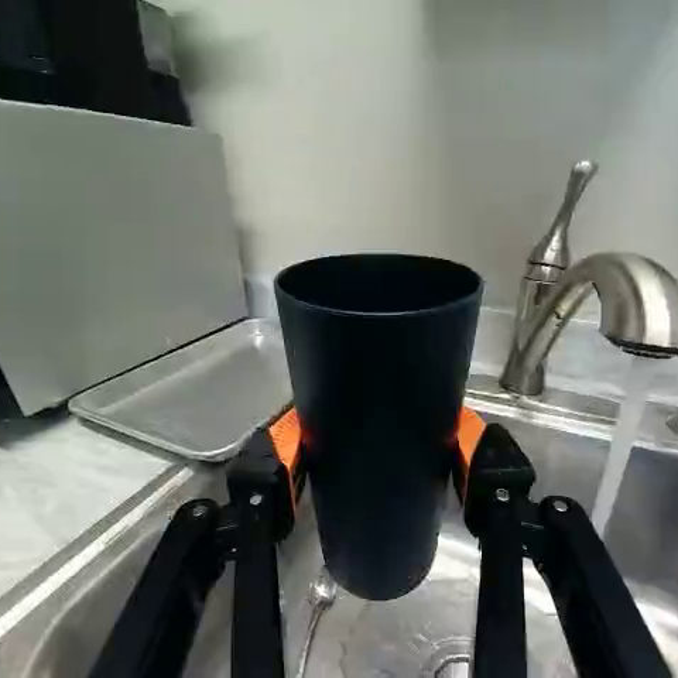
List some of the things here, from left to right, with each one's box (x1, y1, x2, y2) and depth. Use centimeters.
- metal baking tray: [69, 319, 291, 460]; 43.2 cm
- metal spoon: [295, 568, 338, 678]; 41.4 cm

